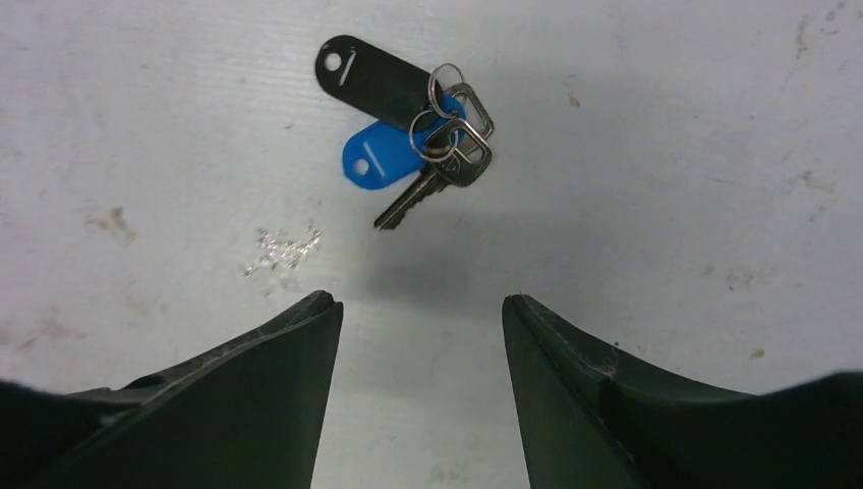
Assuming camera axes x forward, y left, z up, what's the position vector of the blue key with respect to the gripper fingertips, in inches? (0.5, 0.6, 2.0)
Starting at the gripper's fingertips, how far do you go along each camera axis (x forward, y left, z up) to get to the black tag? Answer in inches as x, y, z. (0.2, 0.6, 3.0)
